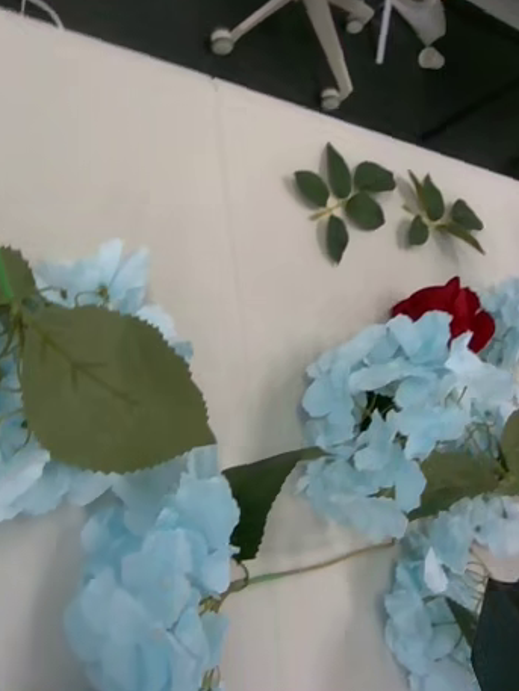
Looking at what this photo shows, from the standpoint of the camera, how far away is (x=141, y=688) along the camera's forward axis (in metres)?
0.311

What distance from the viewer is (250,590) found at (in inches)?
16.53

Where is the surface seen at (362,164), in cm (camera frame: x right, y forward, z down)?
(10.4, 59.9, -18.6)

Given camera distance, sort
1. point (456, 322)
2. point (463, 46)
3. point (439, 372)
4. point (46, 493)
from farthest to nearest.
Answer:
point (463, 46)
point (456, 322)
point (439, 372)
point (46, 493)

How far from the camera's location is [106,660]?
0.317 m

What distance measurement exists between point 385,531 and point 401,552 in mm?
118

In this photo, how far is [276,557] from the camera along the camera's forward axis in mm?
438

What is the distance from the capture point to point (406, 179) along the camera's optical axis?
64.9cm

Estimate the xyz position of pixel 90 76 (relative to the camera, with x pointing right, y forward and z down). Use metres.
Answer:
(-0.128, 0.428, -0.205)

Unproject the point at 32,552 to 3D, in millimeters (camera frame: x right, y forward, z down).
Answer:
(-129, 337, 118)

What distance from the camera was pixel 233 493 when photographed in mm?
374

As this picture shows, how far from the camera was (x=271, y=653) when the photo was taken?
1.377 ft

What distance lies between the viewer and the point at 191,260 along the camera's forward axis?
0.449 m

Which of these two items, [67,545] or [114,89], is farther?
[114,89]

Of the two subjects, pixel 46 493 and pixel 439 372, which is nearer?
pixel 46 493

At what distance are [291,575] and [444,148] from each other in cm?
201.2

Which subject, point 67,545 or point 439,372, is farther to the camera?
point 439,372

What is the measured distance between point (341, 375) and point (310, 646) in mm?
194

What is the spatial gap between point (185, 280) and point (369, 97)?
1763 millimetres

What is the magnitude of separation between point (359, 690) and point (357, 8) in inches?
78.29

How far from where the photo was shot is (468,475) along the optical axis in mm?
491

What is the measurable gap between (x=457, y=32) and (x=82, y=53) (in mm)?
2498

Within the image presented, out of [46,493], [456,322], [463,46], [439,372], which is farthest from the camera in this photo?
[463,46]
